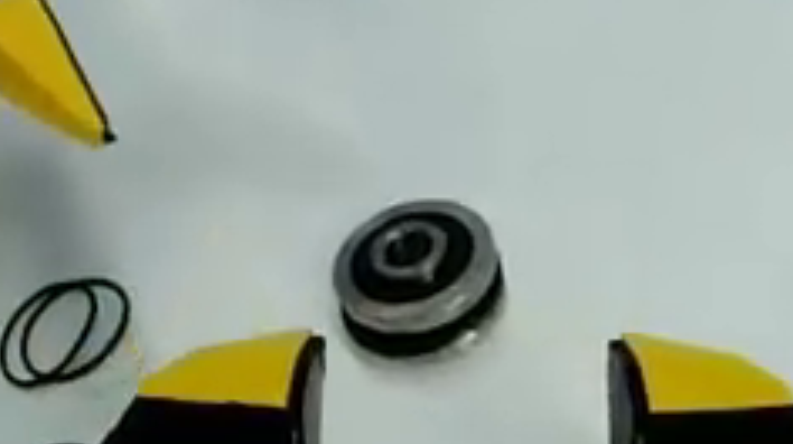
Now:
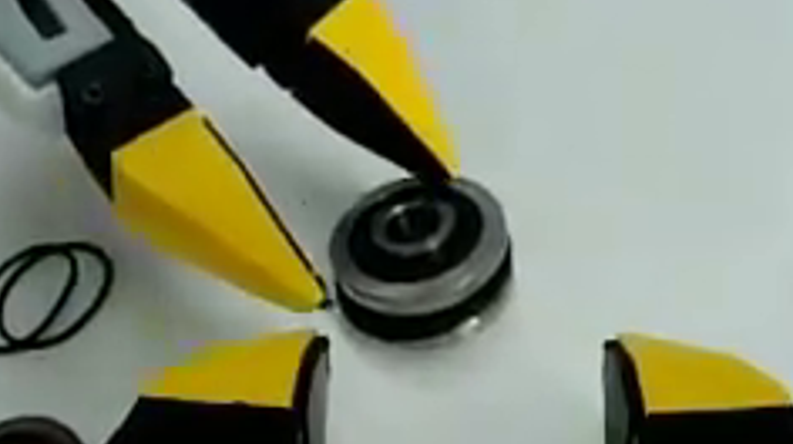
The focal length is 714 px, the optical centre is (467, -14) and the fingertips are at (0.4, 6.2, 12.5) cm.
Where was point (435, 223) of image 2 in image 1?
[428, 247]
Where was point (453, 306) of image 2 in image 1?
[450, 322]
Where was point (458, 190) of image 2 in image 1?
[449, 214]
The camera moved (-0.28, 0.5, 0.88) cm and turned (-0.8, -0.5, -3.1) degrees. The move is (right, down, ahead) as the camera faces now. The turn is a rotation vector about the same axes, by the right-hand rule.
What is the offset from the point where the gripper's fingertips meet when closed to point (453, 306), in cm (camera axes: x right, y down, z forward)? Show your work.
In image 1: (450, 322)
Lens distortion: too large to triangulate
Estimated depth ≈ 14.2 cm
Right of the camera ≈ -0.3 cm
Down from the camera ≈ 6.8 cm
From the fingertips = (right, down, depth) - fingertips = (-0.3, 6.8, 14.2) - (0.4, 6.2, 12.5) = (-0.7, 0.6, 1.7) cm
Between the fingers? no
